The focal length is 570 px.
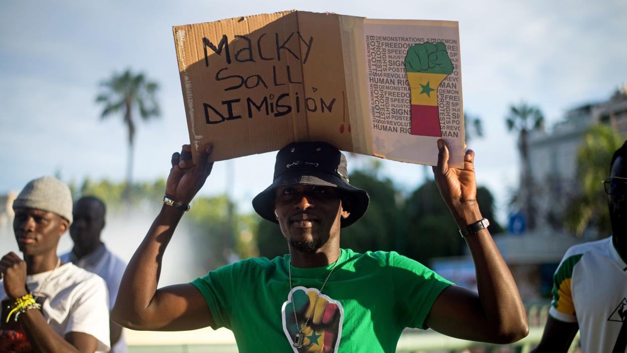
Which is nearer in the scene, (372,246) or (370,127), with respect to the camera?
(370,127)

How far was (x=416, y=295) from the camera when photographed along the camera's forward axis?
231 cm

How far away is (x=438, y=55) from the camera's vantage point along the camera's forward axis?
2.17 metres

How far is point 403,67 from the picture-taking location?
222cm

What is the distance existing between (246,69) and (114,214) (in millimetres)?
47259

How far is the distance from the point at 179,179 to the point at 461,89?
121cm

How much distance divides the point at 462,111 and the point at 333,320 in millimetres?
950

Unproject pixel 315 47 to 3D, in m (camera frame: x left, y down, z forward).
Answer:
(-0.01, -0.52, 2.32)

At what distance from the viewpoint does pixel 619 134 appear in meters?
23.1

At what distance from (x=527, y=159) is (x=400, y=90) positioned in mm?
39208

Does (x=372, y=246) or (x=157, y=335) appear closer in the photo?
(x=157, y=335)

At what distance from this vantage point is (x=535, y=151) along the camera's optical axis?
153 feet

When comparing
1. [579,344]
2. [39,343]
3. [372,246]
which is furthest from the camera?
[372,246]

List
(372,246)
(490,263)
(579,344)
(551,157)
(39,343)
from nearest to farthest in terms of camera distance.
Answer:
(490,263) < (39,343) < (579,344) < (372,246) < (551,157)

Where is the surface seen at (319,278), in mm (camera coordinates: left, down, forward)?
(-26, 428, 2402)

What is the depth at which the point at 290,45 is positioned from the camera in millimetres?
2334

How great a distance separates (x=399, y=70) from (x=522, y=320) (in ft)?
3.44

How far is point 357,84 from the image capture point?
7.55ft

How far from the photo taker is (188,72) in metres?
2.37

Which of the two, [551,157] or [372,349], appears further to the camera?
[551,157]

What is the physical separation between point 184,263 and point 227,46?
25.2 metres

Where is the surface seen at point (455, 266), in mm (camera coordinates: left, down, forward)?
(-6018, 3827, 24266)

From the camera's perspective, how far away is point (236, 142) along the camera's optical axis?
8.05ft
